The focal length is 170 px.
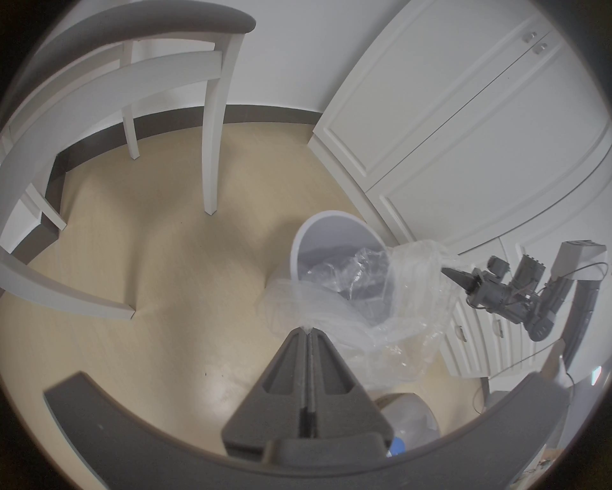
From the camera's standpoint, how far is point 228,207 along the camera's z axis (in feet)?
1.501

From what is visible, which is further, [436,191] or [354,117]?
[354,117]

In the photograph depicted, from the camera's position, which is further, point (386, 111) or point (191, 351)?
point (386, 111)

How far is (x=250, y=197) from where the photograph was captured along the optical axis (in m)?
0.504

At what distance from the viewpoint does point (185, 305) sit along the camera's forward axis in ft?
1.021

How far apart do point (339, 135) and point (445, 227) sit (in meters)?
0.561

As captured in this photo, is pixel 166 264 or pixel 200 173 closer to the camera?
pixel 166 264

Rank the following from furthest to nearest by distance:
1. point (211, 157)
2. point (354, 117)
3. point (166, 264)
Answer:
point (354, 117) > point (166, 264) > point (211, 157)

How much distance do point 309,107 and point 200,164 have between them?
0.703 m

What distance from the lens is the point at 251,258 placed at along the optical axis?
431 millimetres

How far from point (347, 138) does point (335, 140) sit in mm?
66

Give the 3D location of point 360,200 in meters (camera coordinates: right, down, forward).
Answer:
(0.249, -0.201, 0.707)

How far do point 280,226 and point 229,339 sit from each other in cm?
34.5

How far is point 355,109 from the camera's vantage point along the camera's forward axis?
1.703 ft

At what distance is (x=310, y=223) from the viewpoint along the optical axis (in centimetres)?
25.3

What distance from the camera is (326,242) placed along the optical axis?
355 millimetres

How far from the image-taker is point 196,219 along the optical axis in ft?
1.305

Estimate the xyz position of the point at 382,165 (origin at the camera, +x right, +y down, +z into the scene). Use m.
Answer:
(0.296, -0.302, 0.558)

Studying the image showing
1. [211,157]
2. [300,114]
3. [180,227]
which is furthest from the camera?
[300,114]

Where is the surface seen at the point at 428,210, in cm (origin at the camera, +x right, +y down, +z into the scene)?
(44.3, -12.5, 50.0)

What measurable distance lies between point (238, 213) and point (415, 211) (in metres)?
0.616

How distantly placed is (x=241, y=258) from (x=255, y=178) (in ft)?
0.984

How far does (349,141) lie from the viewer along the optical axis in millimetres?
607
